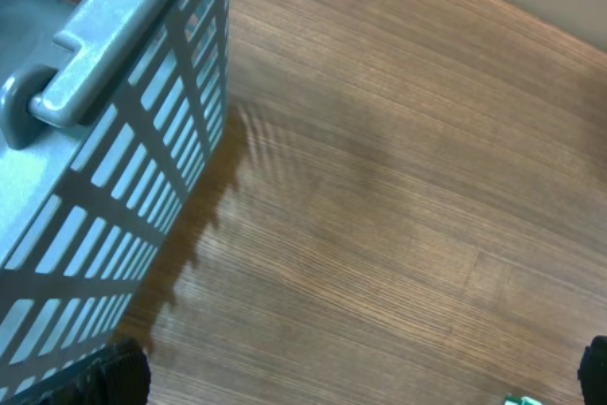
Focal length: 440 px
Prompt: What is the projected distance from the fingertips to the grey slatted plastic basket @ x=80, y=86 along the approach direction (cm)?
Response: 3.6 cm.

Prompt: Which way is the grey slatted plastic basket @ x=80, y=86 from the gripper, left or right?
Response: Left.

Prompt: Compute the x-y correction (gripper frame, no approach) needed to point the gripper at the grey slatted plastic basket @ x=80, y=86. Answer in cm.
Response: Left: 6.9 cm, up: 5.2 cm.

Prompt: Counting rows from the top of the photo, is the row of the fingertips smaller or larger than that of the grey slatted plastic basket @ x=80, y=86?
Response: Larger.

